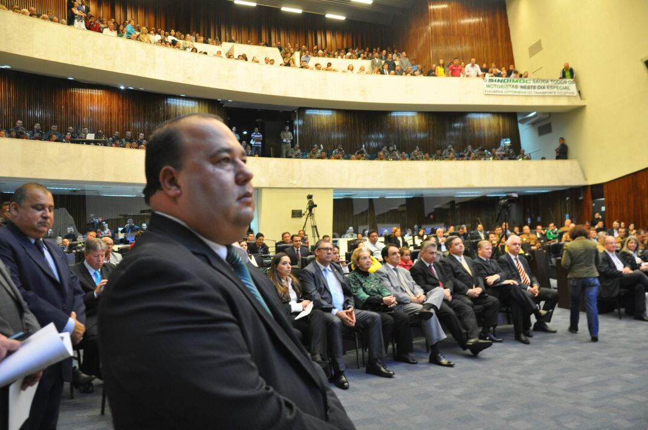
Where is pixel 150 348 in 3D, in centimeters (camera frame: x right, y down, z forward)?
(-28, 22, 80)

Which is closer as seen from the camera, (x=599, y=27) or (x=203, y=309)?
(x=203, y=309)

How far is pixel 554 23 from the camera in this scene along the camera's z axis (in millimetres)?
18109

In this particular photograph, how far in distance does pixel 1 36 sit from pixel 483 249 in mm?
11552

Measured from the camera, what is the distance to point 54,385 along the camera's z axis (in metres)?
2.46

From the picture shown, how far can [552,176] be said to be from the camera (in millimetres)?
17922

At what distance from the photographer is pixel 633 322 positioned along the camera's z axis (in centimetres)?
711

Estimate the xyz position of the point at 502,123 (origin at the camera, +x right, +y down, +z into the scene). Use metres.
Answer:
(7.30, -3.74, 20.41)

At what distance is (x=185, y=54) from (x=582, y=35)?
13197mm

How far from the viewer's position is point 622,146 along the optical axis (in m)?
16.3

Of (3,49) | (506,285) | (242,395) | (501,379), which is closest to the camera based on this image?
(242,395)

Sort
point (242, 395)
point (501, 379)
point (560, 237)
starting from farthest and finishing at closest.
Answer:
1. point (560, 237)
2. point (501, 379)
3. point (242, 395)

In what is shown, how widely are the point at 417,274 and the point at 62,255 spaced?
14.1ft

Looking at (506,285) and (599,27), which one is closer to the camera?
(506,285)

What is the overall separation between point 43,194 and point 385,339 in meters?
3.67

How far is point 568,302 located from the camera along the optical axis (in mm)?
8469

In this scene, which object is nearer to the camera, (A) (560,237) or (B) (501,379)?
(B) (501,379)

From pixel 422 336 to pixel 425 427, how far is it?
3.15m

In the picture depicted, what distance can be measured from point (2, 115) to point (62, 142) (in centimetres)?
268

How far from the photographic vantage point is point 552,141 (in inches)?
766

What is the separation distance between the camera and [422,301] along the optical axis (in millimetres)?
5859

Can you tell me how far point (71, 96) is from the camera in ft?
49.4

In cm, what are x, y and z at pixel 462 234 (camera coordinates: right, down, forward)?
(381, 54, 1372)
